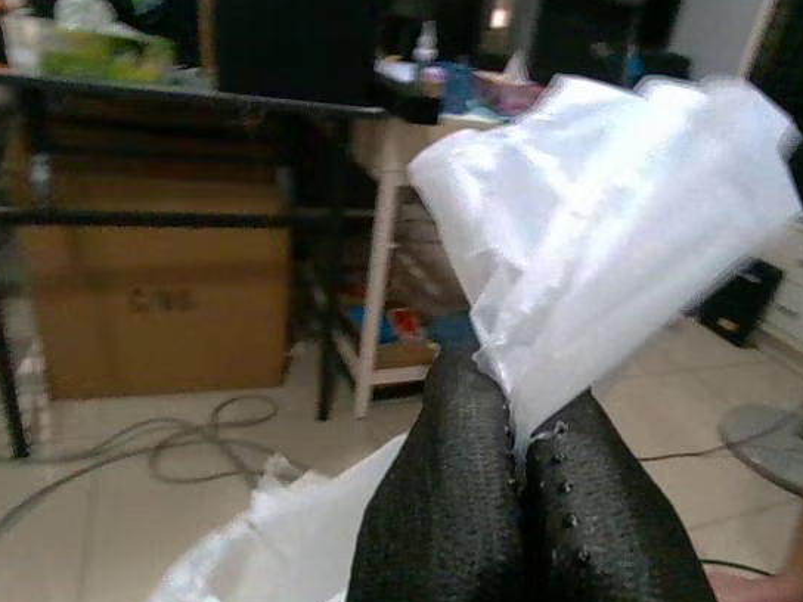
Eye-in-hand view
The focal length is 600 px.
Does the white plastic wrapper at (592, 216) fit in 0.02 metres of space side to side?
No
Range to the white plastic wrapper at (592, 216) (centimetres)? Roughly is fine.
It's about 8 centimetres away.
